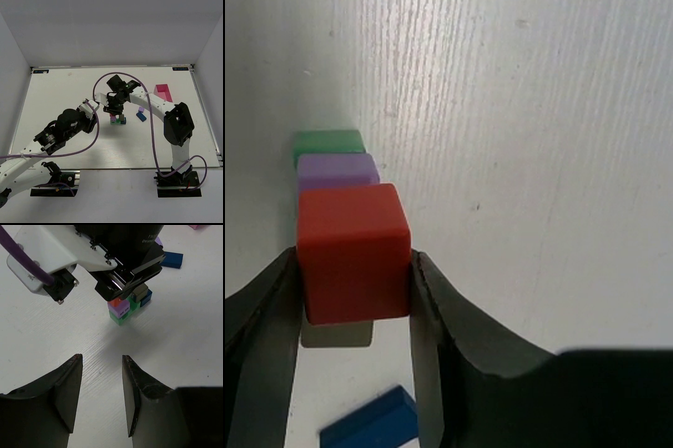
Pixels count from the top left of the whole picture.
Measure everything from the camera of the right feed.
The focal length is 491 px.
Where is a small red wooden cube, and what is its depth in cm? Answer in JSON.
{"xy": [354, 246], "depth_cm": 12.8}
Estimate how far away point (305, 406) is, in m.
0.289
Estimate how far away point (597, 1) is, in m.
0.218
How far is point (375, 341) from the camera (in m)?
0.276
